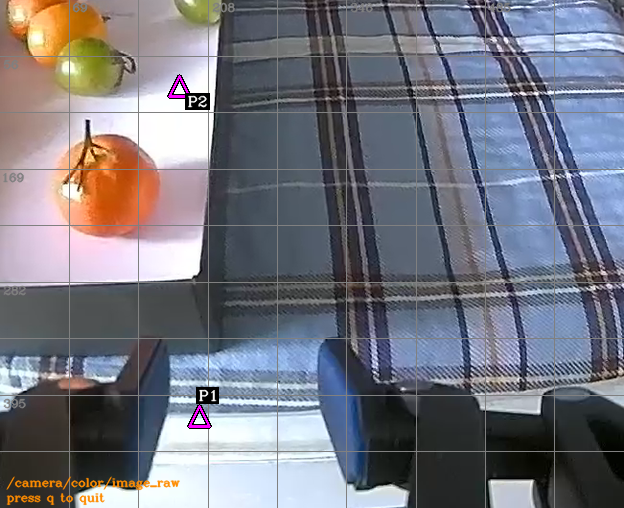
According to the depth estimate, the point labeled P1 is 23.5 cm from the camera.
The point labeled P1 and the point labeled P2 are 15.7 cm apart.
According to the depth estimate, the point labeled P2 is 31.7 cm from the camera.
